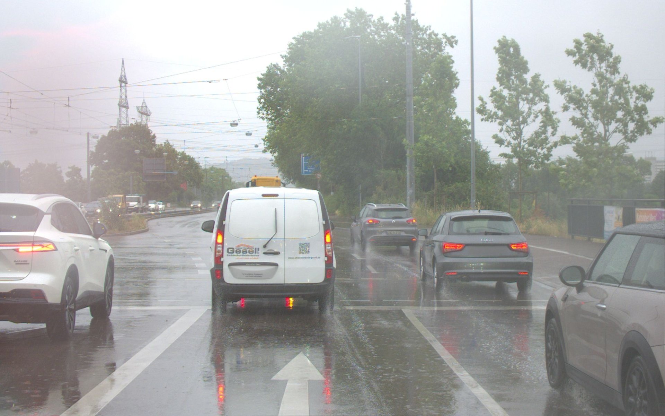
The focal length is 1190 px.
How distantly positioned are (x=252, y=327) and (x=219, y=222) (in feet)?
10.2

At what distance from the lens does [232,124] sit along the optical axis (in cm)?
1605

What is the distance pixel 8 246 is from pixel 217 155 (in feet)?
13.5

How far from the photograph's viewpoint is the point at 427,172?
7080 cm

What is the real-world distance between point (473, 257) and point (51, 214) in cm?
880

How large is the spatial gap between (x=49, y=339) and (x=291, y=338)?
433cm

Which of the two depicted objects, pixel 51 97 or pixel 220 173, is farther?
pixel 220 173

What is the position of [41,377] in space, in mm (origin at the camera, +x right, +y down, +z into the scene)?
(-3065, 1820, 12575)

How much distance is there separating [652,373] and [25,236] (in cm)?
747

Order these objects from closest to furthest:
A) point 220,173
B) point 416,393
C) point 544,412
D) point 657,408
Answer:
point 657,408, point 544,412, point 416,393, point 220,173

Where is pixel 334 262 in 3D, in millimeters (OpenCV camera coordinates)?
(49, 788, 16143)

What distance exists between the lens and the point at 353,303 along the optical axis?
52.5ft

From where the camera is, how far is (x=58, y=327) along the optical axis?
41.8 feet

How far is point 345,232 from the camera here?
16238 millimetres

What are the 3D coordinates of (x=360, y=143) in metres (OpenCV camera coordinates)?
(1.94, -3.89, 76.85)

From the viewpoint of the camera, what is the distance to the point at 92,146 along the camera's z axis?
42.4 feet

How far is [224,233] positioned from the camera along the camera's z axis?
1619cm

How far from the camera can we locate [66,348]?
1259 cm

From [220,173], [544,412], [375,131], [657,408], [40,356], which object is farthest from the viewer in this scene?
[375,131]

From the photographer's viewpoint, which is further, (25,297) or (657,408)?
(25,297)

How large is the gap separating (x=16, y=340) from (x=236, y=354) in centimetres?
404

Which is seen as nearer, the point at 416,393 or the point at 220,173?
the point at 416,393

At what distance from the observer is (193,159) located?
15944mm
